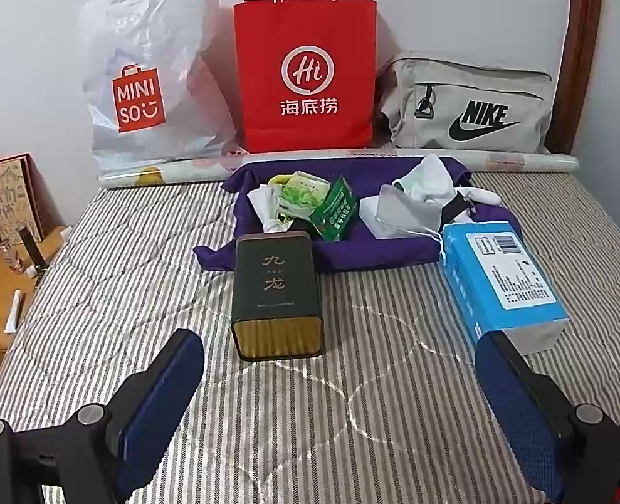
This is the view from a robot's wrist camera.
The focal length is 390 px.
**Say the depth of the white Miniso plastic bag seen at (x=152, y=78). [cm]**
50.6 centimetres

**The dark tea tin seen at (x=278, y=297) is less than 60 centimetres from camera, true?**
yes

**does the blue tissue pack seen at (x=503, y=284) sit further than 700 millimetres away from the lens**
no

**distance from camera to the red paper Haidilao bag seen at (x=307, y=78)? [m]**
0.583 metres

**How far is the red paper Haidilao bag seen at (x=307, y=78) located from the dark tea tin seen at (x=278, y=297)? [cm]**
40.5 centimetres

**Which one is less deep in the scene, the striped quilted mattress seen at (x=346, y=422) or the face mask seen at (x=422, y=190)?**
the striped quilted mattress

